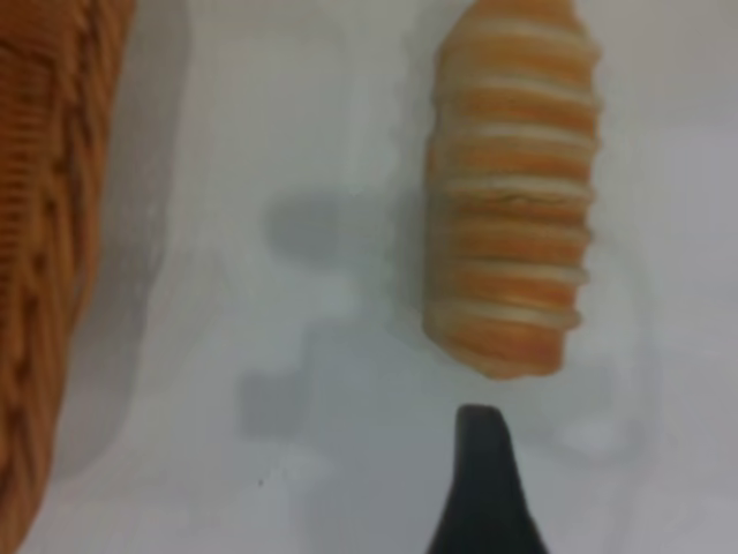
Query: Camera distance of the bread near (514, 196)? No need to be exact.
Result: approximately 25 cm
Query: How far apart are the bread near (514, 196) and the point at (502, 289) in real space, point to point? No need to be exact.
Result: approximately 3 cm
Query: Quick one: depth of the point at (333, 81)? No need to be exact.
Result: approximately 28 cm
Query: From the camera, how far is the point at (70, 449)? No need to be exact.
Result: approximately 26 cm
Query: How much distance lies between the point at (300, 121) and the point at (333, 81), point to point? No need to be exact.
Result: approximately 2 cm
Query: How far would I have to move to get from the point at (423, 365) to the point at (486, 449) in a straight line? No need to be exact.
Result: approximately 18 cm
